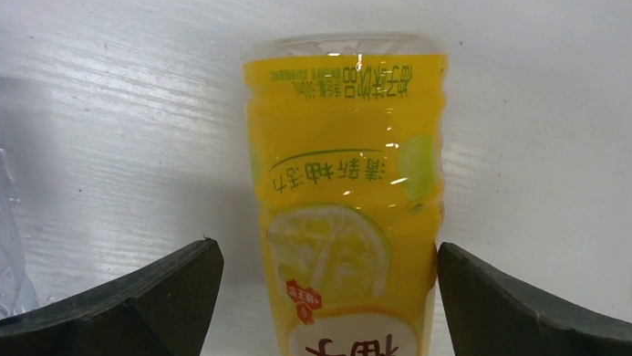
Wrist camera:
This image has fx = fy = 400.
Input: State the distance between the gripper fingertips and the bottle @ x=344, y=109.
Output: approx. 57 mm
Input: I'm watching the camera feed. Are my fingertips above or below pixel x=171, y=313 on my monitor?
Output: above
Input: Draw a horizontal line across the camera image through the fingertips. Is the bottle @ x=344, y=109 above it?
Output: yes
